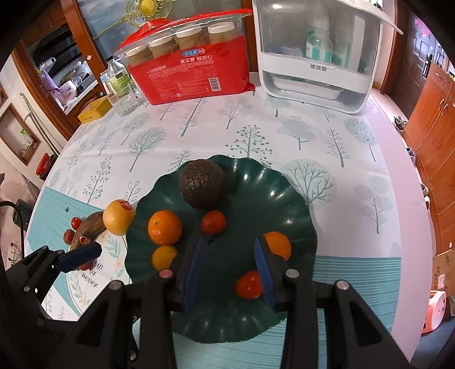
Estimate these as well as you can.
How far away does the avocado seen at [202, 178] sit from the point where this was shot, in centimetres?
19.6 cm
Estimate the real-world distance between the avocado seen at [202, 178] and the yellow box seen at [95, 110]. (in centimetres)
61.2 cm
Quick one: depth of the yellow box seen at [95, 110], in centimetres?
45.2 cm
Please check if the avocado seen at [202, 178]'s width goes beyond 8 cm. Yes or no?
no
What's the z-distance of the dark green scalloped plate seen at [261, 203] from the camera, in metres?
0.221 m
